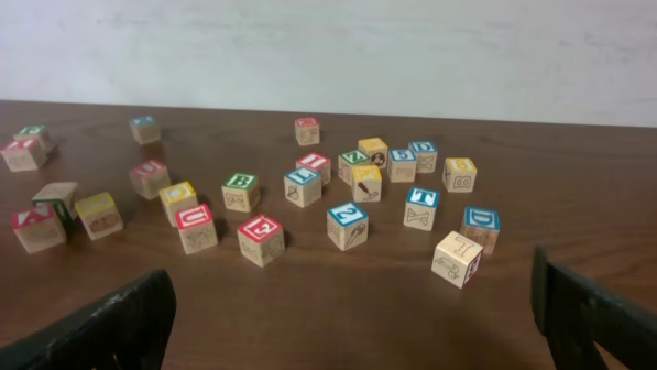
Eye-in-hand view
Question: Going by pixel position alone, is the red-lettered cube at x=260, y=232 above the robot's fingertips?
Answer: yes

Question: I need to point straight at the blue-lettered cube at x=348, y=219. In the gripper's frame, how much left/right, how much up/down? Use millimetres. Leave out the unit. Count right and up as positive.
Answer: -2, -107

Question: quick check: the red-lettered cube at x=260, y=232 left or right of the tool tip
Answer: left

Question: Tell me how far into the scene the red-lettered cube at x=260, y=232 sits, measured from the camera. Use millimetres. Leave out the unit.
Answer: 314

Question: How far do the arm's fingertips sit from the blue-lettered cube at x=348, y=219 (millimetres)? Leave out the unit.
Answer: 236

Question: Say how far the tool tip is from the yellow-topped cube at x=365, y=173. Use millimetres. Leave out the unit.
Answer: 306

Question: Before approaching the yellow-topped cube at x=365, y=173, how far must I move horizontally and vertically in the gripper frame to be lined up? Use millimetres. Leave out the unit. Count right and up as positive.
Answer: 17, -97

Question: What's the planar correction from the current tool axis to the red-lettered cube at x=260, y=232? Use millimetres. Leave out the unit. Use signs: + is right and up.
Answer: -79, -109

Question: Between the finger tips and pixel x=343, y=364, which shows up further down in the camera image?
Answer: pixel x=343, y=364

